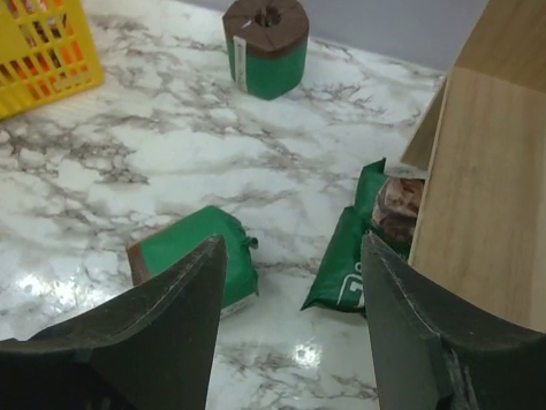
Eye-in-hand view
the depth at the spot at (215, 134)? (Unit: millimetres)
Roughly 662 millimetres from the viewpoint.

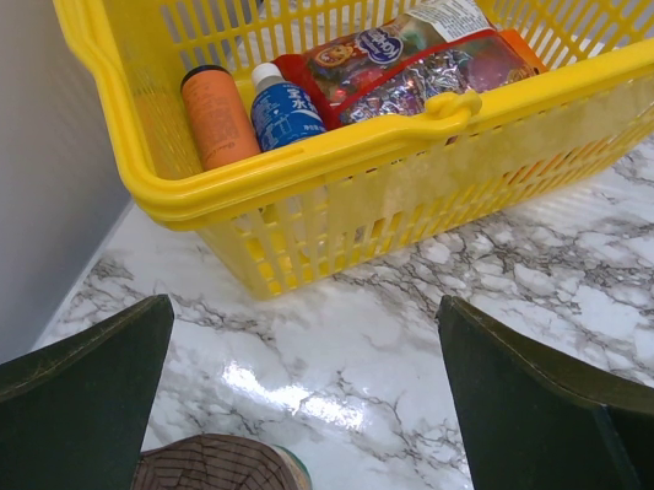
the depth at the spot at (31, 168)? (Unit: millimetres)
Roughly 384 millimetres from the viewpoint.

